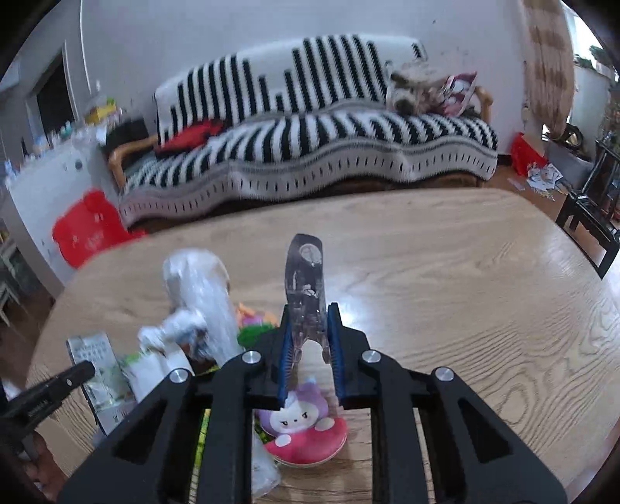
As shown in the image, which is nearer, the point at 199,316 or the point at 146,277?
the point at 199,316

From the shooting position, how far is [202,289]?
0.179 m

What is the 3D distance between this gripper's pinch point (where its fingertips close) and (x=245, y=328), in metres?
0.060

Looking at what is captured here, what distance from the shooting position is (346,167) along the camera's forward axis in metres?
0.735

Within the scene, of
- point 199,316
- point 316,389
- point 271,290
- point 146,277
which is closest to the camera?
point 316,389

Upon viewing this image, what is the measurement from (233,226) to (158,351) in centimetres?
26.5

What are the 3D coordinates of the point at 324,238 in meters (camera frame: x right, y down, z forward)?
(0.020, -0.022, 0.340)

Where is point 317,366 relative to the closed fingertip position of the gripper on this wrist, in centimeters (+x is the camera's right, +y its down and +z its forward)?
(0.5, 6.8, 7.5)

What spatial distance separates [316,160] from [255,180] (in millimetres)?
213

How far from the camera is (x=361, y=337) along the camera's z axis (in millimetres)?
93

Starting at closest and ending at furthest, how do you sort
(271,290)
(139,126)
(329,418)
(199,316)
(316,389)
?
(329,418)
(316,389)
(199,316)
(271,290)
(139,126)

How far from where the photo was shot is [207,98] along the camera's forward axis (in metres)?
0.999

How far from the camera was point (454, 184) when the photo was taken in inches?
29.65

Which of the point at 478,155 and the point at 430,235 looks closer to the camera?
the point at 430,235

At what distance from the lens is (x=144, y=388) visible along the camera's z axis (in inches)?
5.80

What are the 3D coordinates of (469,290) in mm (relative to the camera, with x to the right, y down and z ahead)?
(185, 43, 230)

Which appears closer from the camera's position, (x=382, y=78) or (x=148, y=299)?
(x=148, y=299)

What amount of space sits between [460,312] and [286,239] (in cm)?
25.6

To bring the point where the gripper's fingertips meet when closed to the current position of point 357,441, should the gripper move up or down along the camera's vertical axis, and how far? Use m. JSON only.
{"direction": "down", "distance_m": 0.115}

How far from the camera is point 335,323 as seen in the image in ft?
0.336

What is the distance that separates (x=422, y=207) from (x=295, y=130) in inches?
22.79

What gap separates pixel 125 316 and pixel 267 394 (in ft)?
1.164

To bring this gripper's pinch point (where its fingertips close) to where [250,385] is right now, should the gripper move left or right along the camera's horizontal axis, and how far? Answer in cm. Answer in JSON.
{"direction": "left", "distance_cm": 2.1}

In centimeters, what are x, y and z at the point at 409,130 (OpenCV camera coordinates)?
(33.0, -41.5, 67.4)

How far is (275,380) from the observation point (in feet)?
0.236

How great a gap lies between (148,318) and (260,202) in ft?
1.910

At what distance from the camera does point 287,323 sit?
103 millimetres
